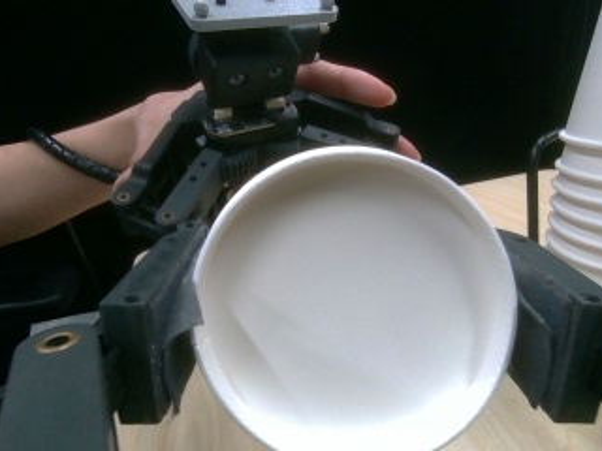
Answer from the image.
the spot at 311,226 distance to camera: 9.0 cm
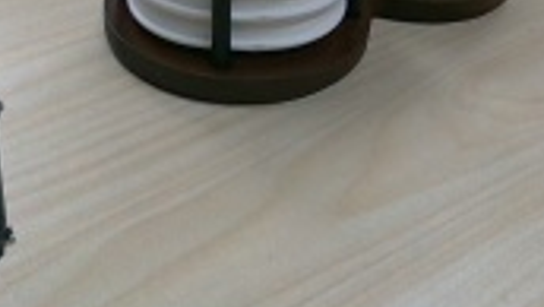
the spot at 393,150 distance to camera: 22.7 cm
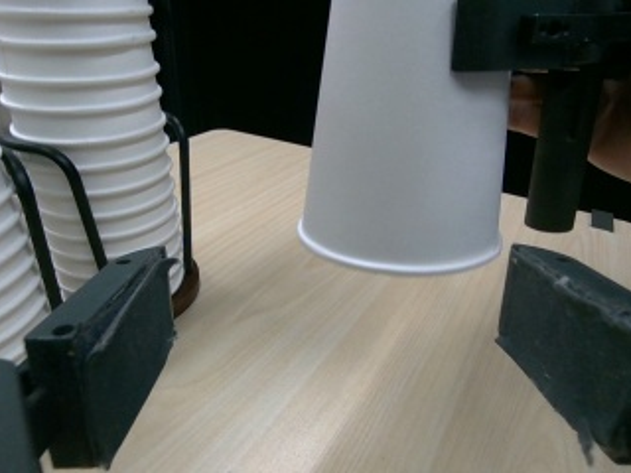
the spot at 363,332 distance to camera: 29.2 cm
